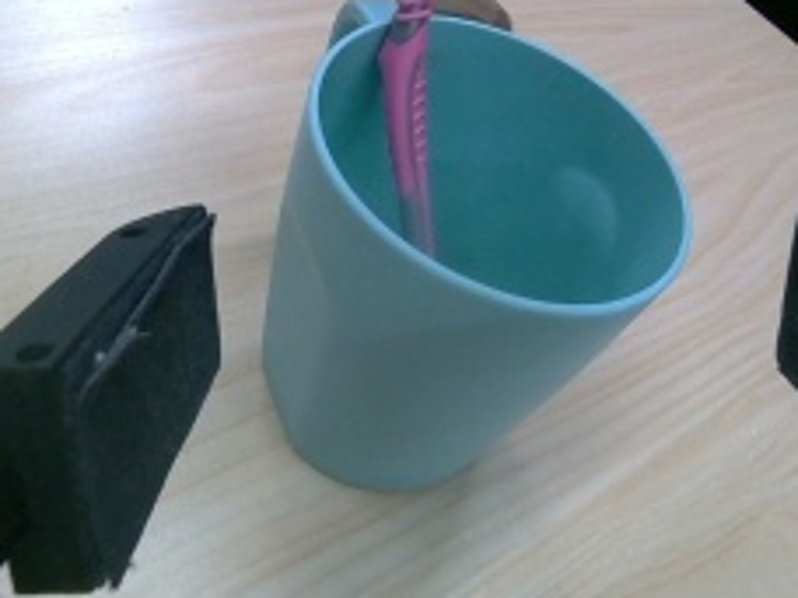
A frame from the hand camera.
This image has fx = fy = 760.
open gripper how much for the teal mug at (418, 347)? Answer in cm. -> 7.6
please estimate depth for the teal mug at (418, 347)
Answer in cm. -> 14.7
